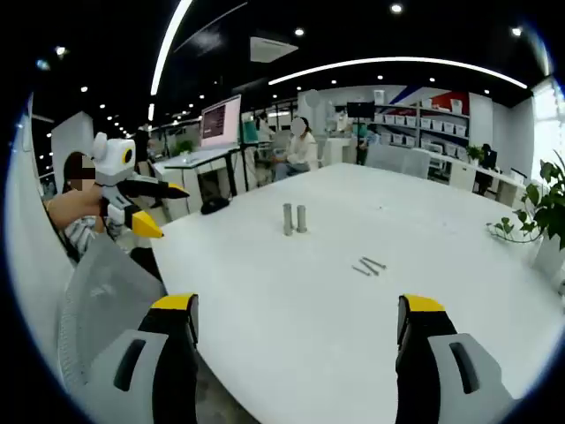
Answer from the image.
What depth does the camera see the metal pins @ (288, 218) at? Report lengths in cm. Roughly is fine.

45 cm.

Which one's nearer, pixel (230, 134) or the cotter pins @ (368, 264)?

The cotter pins @ (368, 264).

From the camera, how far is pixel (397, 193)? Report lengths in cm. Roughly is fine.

67 cm.

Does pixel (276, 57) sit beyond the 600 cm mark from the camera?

No.

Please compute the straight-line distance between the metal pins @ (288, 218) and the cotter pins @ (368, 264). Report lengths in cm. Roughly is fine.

21 cm.

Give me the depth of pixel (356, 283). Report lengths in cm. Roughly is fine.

29 cm.

